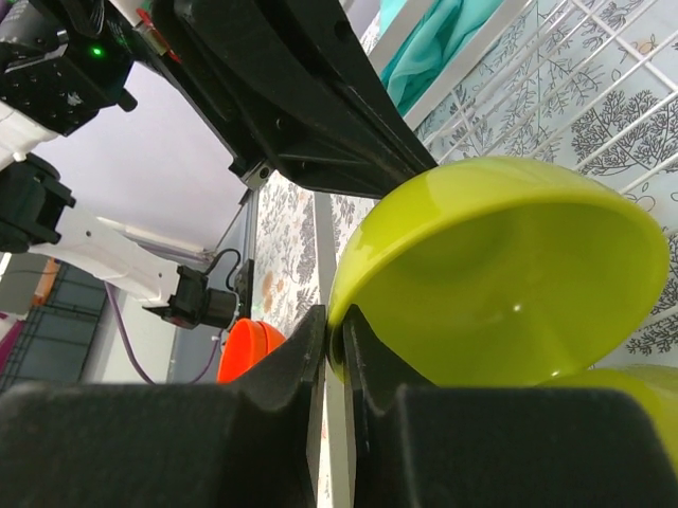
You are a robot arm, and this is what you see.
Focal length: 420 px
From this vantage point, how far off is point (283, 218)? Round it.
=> 66 cm
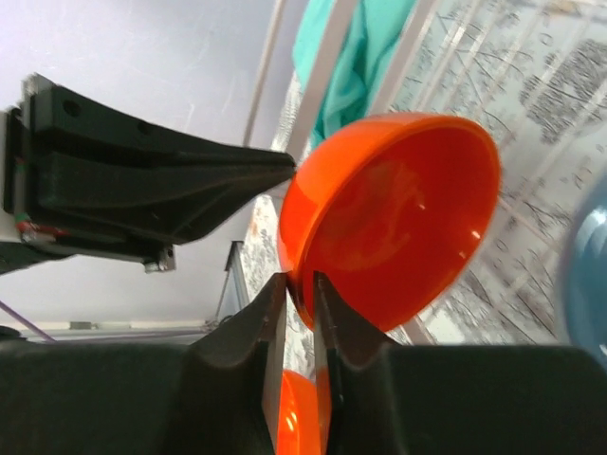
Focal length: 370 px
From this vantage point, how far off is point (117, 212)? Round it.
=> 18 cm
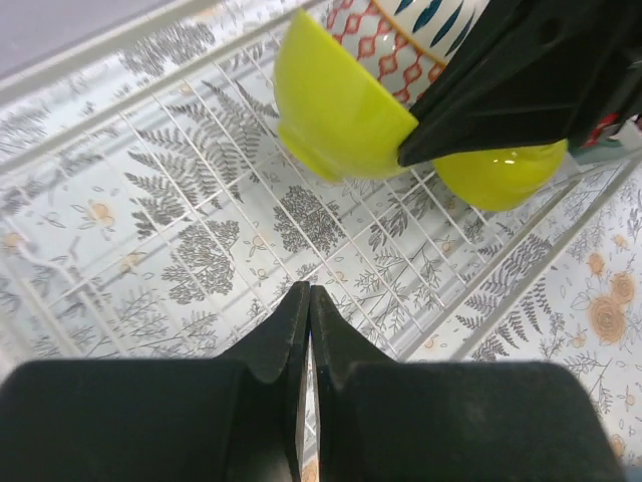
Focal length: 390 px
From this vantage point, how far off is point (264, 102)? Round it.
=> 34 cm
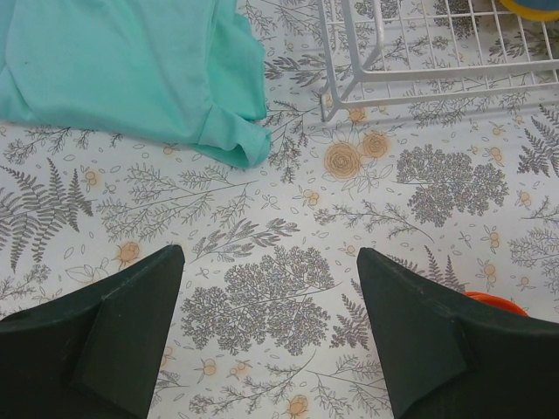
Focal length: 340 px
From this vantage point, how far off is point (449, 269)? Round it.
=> 36 cm
